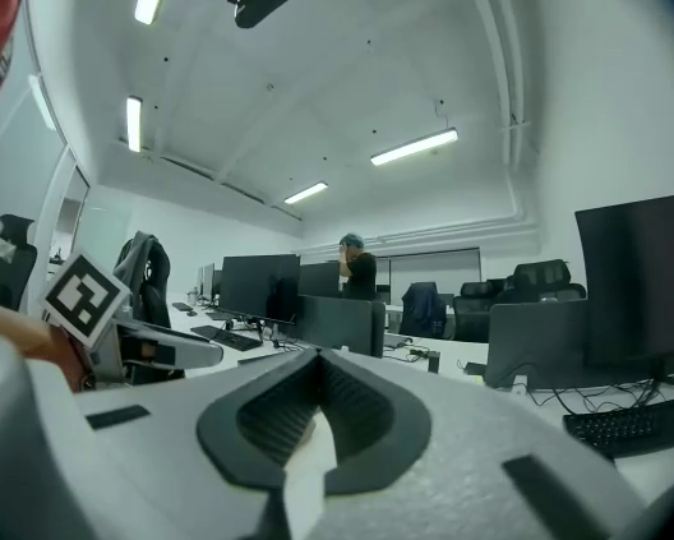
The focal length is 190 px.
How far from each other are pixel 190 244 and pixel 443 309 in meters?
4.434

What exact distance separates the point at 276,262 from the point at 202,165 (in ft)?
13.326

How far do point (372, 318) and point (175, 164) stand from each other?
4.875 m

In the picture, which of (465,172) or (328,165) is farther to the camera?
(328,165)

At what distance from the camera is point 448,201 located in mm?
3048

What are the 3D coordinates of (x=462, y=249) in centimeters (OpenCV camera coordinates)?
(220.0, -32.8, 307.6)

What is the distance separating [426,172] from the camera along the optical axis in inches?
128.61

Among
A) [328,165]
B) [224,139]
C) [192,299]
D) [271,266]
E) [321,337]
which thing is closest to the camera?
[321,337]

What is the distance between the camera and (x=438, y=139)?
6.172 ft

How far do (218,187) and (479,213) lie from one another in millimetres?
5343

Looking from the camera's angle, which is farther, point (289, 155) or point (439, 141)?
point (289, 155)

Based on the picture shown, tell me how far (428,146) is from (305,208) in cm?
399.7

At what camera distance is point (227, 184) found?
395.5 cm

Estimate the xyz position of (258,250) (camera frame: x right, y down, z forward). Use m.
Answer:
(-1.964, -0.470, 4.556)

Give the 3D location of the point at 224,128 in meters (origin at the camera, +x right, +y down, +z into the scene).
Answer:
(-1.813, -2.310, 2.350)

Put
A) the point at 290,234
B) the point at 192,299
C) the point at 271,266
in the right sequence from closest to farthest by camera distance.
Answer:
1. the point at 271,266
2. the point at 192,299
3. the point at 290,234

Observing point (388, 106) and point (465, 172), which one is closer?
point (388, 106)

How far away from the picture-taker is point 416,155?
9.426ft

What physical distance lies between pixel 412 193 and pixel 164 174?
518.1 centimetres

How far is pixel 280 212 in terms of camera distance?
16.778ft

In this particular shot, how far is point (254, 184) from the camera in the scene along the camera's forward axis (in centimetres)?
423.2

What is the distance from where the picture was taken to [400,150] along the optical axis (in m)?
2.156

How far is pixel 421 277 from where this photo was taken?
3561mm
